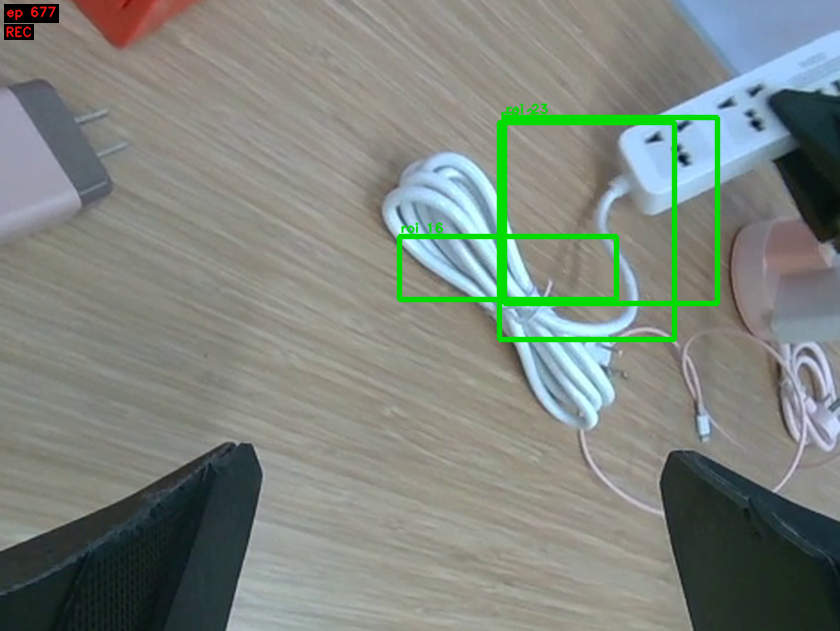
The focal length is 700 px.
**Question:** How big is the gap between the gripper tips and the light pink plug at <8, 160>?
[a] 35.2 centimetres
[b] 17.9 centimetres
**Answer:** [b] 17.9 centimetres

